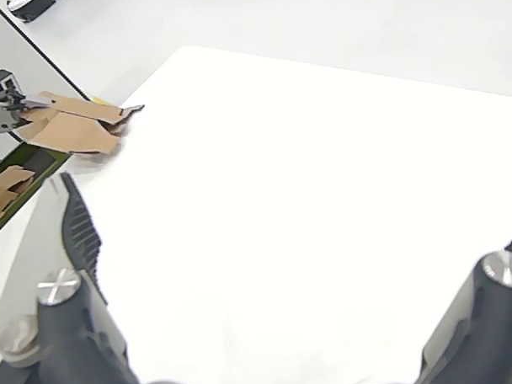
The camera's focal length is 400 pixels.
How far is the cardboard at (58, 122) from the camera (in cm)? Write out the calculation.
True span ≈ 16.3 cm
Edges: (24, 117), (118, 131)
Apparent span = √((118 - 24)² + (131 - 117)²) = 95 px
Depth = focal length · true span / apparent span = 400 · 16.3 / 95 = 68.6 cm
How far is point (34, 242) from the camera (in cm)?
8.9
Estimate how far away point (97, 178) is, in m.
0.638
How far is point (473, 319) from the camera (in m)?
0.068
